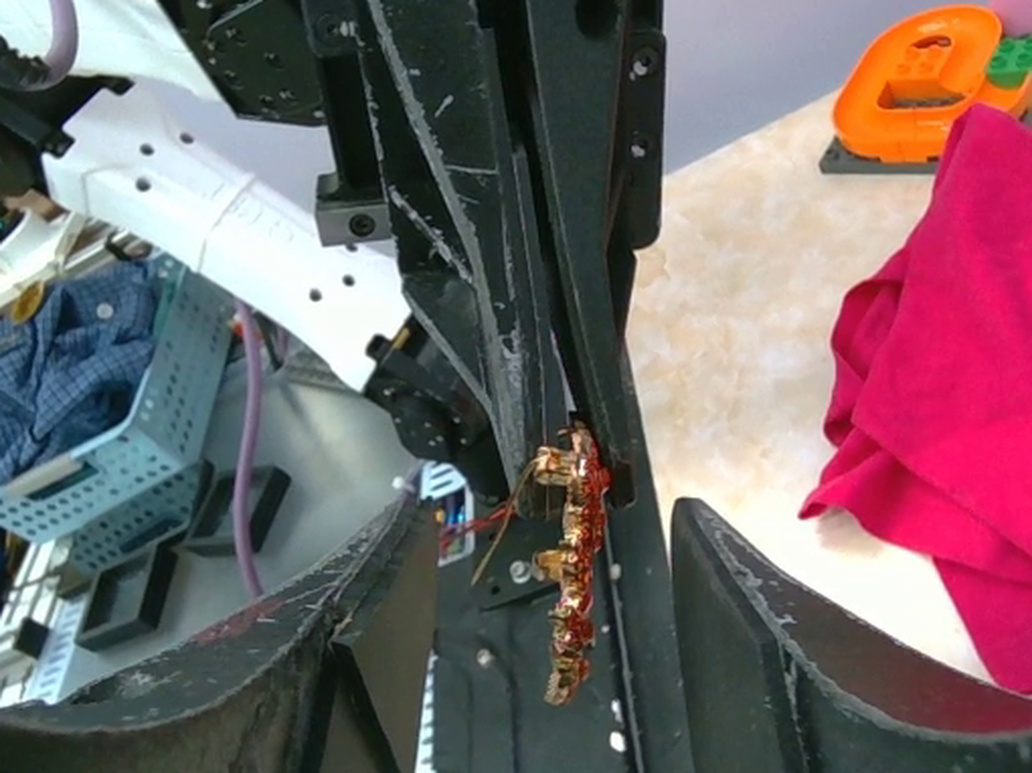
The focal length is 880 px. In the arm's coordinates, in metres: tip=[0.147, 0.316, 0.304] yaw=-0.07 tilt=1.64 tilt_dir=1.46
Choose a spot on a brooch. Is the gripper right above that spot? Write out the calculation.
Brooch: pixel (571, 571)
Going straight down, the gripper lands at: (547, 515)
Error right in the picture ≈ 0.008 m
Error up in the picture ≈ -0.017 m
Picture right, in the arm's axes = (cos(yaw), sin(yaw)) = (cos(-0.07), sin(-0.07)) = (0.998, -0.070)
Picture up, in the arm's axes = (-sin(yaw), cos(yaw)) = (0.070, 0.998)
Move = error right × picture right + error up × picture up = 0.008 × (0.998, -0.070) + (-0.017) × (0.070, 0.998) = (0.007, -0.018) m
Goal = tip + move = (0.147, 0.316) + (0.007, -0.018) = (0.154, 0.298) m
Distance to move = √(0.007² + (-0.018)²) = 0.019 m
Lined up (within 0.02 m)? 0.019 < 0.02, so yes
